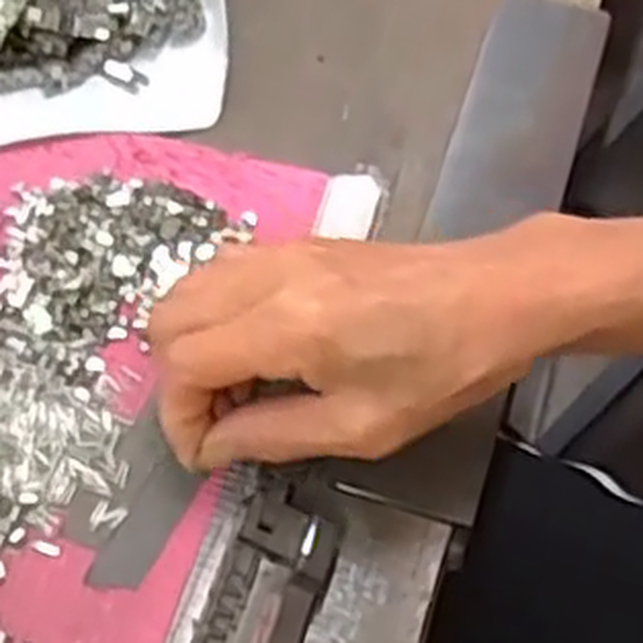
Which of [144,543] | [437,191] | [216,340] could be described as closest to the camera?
[216,340]

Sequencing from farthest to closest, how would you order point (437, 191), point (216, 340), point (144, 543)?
point (437, 191) > point (144, 543) > point (216, 340)

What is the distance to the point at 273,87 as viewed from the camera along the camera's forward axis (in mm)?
516

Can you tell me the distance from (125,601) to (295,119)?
0.23m

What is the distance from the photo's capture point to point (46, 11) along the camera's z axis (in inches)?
19.22

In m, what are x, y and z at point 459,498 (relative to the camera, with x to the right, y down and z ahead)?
(0.048, 0.063, 0.420)

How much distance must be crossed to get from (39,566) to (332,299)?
141 mm

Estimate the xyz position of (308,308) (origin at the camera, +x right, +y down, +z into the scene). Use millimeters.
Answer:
(-4, -4, 349)

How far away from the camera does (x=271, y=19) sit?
534 mm

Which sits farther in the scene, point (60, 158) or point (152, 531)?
point (60, 158)

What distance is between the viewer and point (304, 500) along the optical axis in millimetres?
413

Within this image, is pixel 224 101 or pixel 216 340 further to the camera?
pixel 224 101

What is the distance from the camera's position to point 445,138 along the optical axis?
502 millimetres

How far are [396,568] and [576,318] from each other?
0.11m

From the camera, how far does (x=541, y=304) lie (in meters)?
0.36

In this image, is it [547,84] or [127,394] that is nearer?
[127,394]

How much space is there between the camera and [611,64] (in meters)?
1.42

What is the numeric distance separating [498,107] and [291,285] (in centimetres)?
18.5

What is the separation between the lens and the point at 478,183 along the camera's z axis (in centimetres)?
48.0

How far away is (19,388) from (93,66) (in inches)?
6.43

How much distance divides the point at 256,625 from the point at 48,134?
0.23m

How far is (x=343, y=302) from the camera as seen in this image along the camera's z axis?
351 mm

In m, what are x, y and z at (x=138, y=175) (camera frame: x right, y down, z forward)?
(-0.076, -0.061, 0.480)
